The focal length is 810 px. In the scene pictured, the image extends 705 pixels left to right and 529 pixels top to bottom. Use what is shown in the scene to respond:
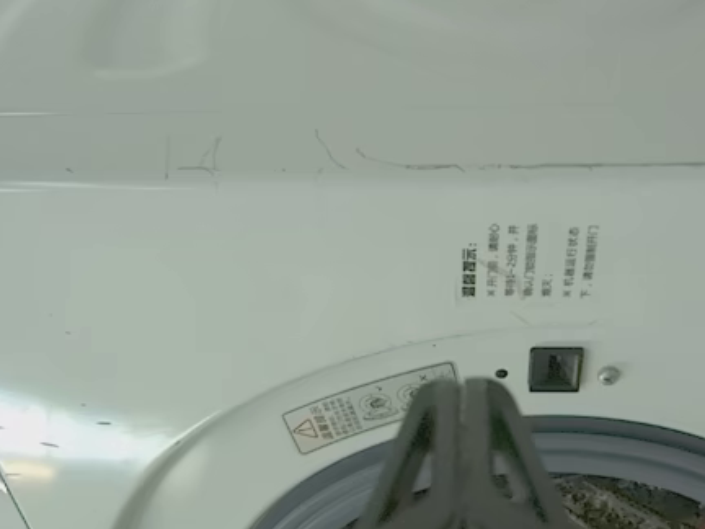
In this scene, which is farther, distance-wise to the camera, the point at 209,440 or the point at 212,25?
the point at 212,25

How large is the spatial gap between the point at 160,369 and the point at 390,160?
0.125 m

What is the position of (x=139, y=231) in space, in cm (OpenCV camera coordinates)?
(-7.1, -1.1, 28.6)

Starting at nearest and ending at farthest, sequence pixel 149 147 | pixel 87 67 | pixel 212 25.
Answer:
pixel 149 147 < pixel 87 67 < pixel 212 25

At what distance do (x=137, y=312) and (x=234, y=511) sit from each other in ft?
0.437

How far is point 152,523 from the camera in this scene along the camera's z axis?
39.5 centimetres

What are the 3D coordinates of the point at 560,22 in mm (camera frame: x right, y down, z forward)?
(97, -114, 384)

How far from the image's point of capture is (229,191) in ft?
0.901

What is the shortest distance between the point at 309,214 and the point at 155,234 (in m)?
0.053

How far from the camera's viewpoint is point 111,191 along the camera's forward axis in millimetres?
280

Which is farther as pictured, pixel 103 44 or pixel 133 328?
pixel 103 44

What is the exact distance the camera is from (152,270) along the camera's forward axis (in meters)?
0.295

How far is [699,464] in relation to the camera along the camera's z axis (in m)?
0.342

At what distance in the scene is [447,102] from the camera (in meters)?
0.308

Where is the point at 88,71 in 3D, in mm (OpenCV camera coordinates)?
(-107, -78, 356)

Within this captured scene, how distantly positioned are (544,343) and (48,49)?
250mm

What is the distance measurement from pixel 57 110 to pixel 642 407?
261mm

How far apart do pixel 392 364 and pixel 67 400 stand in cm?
13.1

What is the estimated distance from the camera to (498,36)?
0.371 metres

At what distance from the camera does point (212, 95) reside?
32.9 cm

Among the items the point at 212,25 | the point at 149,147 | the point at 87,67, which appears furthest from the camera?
the point at 212,25

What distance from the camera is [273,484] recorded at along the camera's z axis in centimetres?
37.8
